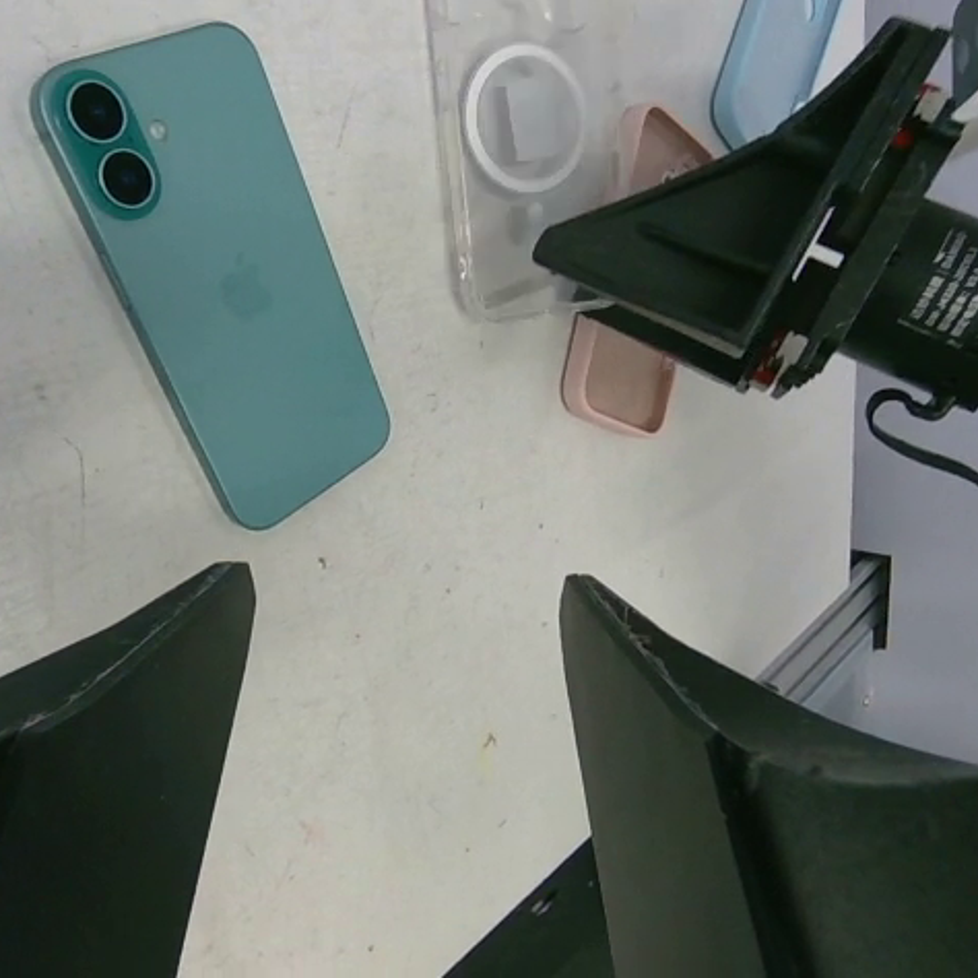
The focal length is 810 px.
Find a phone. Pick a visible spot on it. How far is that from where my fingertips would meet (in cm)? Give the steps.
Where the fingertips would meet: at (403, 585), depth ≈ 14.9 cm
Phone: at (219, 267), depth ≈ 24.9 cm
Ahead = object depth - fingertip depth = 24.9 - 14.9 = 10.0 cm
Right of the fingertips ≈ -6.0 cm
Down from the fingertips ≈ -8.6 cm
Total distance = sqrt(ahead^2 + right^2 + down^2) = sqrt(10.0^2 + (-6.0)^2 + (-8.6)^2) = 14.5 cm
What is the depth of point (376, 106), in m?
0.284
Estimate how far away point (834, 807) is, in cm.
4.9
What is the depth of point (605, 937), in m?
0.483
